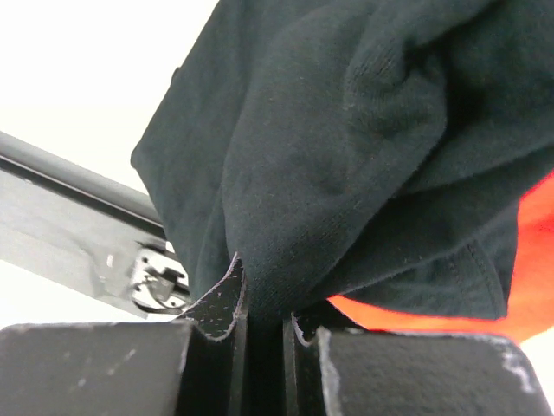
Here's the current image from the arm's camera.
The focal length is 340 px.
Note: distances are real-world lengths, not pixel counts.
How far are pixel [102, 43] and pixel [236, 290] from each other? Tell me briefly.
Straight line: 26.6 cm.

What depth does the camera see pixel [236, 290] at? Tell me briefly.
Somewhere near 9.6 cm.

Please report the distance between the lens and pixel [43, 79]. Answer in a sentence.
I'd estimate 28.8 cm.

Depth of pixel [164, 77] from the viewer? Answer in a sentence.
I'd estimate 27.2 cm.

